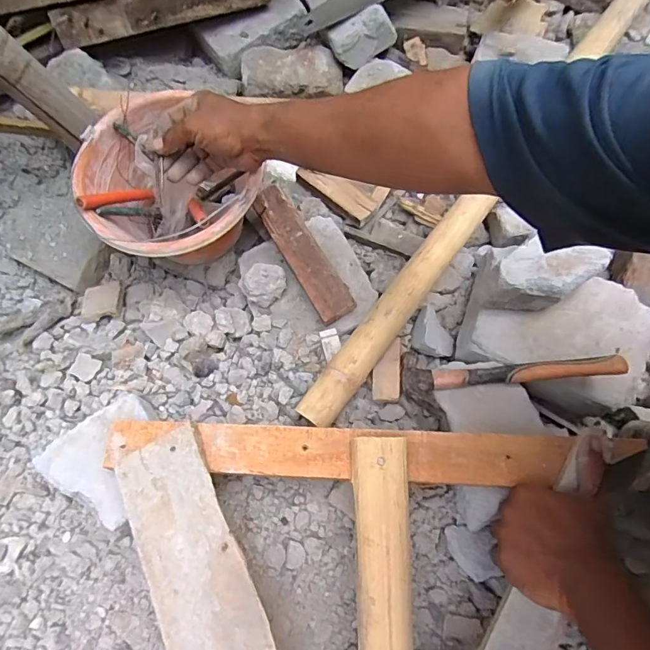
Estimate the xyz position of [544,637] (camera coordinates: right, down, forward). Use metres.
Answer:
(0.207, 0.295, 0.434)

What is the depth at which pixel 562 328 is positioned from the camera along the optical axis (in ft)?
2.13

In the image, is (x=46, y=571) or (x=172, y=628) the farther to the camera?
(x=46, y=571)

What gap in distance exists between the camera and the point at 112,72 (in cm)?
84.5

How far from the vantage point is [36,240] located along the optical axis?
2.439 ft

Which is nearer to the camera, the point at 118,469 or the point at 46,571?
the point at 118,469

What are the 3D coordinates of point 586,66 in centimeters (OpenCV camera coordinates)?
(17.5, -17.3, 30.0)

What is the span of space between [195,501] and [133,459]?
0.09 meters

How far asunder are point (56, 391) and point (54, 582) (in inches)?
10.02

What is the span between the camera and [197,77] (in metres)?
0.87

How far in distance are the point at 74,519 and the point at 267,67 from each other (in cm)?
80.4

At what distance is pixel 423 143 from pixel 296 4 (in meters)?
0.70

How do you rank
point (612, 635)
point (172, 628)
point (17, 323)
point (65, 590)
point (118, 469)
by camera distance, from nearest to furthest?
point (612, 635), point (172, 628), point (118, 469), point (65, 590), point (17, 323)

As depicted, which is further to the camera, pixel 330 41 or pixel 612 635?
pixel 330 41

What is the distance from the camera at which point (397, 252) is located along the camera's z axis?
778mm

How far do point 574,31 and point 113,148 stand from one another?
2.981ft

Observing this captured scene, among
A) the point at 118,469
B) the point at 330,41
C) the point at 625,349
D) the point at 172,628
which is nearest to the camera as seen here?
the point at 172,628

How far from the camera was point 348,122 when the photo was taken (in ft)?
1.37

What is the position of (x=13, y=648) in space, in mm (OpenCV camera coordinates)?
(-371, 385, 534)

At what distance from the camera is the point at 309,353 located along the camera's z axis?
692 millimetres

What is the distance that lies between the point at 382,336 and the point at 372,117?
0.29m

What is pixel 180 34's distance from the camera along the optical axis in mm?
921

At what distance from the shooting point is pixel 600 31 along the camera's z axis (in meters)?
0.76
